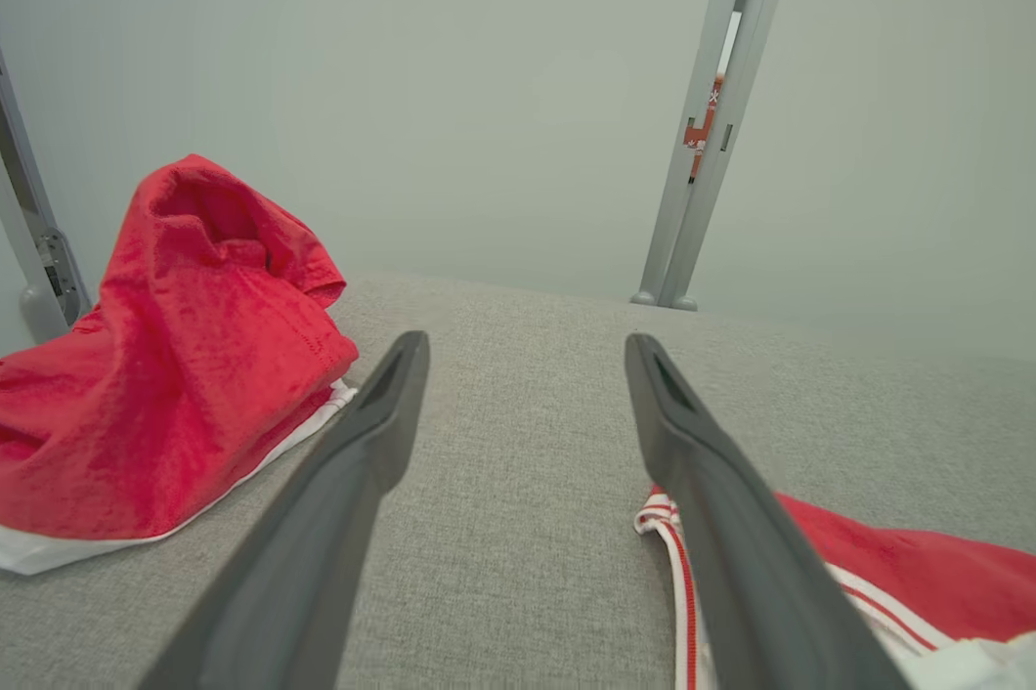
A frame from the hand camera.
Grasp planning: width of the red cloth at x=114, y=424?
Answer: 0.187 m
How far off is the garment at x=944, y=590 from whoever took this picture?
Answer: 0.190 m
